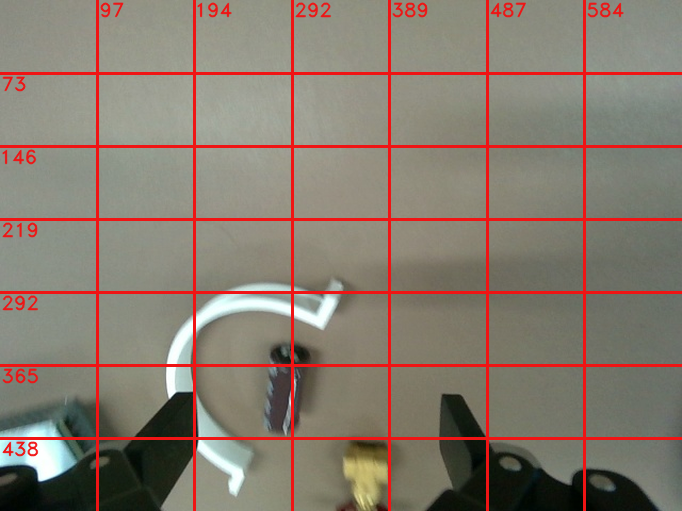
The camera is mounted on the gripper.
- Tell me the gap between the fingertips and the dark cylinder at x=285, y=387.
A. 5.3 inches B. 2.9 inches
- A.
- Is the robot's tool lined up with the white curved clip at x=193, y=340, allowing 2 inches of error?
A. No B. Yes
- A.
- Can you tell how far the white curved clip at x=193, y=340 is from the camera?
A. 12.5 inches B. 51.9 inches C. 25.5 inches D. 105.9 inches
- A.
